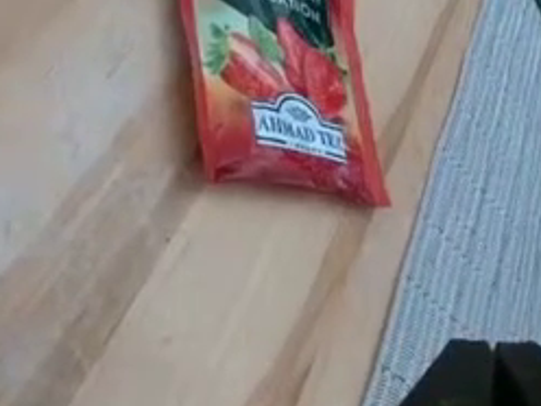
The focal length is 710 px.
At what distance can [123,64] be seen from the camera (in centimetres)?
17.1

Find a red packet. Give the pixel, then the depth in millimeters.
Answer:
(271,57), 192 millimeters

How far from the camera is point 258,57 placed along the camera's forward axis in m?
0.189

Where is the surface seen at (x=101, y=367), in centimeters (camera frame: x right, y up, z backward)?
(-3.2, -3.2, -14.7)

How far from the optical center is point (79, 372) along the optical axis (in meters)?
0.145

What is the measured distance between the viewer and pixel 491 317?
0.752ft

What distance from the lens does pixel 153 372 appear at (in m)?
0.153

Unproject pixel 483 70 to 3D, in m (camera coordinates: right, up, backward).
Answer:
(0.083, 0.052, -0.270)

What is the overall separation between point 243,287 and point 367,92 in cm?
8.2

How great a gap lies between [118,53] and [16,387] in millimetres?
76

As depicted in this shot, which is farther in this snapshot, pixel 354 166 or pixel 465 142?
pixel 465 142

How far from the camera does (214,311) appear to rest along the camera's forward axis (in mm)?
166

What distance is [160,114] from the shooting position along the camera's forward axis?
173 millimetres

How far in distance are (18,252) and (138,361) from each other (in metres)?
0.031

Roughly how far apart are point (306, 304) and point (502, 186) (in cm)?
11.2

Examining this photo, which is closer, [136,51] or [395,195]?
[136,51]

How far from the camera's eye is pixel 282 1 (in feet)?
0.665
